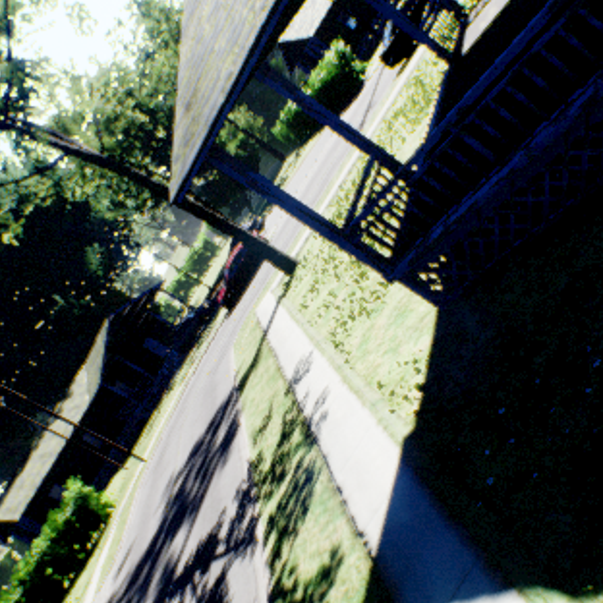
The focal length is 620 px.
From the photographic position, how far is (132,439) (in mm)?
50865

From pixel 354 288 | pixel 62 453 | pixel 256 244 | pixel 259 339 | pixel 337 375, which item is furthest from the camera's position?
pixel 62 453

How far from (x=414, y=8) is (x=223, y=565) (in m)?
25.1

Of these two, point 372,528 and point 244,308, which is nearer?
point 372,528

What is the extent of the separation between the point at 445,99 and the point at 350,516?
9.20 metres

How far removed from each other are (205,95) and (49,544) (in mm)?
34166

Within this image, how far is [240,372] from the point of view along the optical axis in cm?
2266

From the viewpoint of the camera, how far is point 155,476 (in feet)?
91.5

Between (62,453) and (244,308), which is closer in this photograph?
(244,308)

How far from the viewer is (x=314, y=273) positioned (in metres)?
21.2

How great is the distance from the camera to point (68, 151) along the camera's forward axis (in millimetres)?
22599

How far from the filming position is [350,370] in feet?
40.0

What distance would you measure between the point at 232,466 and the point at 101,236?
217 feet

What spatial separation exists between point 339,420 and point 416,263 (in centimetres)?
328

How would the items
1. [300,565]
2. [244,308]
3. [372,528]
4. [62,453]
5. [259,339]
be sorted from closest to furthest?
1. [372,528]
2. [300,565]
3. [259,339]
4. [244,308]
5. [62,453]

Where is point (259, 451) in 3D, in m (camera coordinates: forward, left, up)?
(14.48, 0.98, -3.61)

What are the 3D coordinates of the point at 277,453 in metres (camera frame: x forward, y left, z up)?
(13.19, 0.52, -3.33)

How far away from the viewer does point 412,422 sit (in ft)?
28.6

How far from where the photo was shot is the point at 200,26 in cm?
1017

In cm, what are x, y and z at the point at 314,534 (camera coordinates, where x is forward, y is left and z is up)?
(924, -20, -360)

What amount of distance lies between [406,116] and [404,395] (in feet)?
48.0

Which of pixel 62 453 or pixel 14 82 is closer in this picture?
pixel 14 82

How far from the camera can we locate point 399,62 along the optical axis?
28866 millimetres
